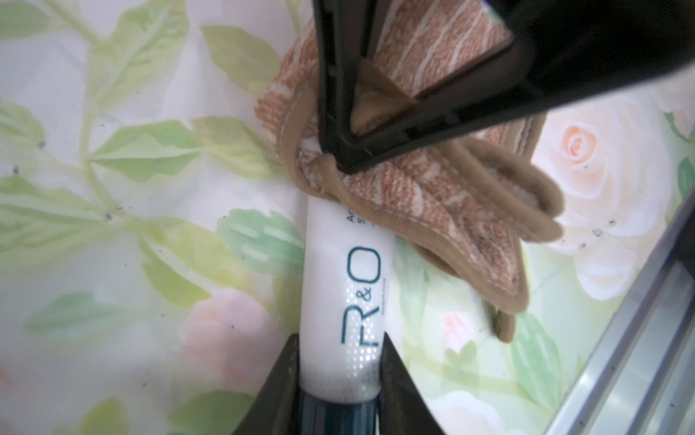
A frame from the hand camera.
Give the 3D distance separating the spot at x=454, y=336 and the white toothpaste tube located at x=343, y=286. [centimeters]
6 cm.
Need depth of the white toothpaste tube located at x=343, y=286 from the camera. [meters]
0.08 m.
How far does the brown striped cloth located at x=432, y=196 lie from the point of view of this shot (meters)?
0.08 m.
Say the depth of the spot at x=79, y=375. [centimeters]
8 cm.
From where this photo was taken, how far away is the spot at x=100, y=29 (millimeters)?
95 mm.
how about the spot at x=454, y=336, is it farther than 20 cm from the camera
No.
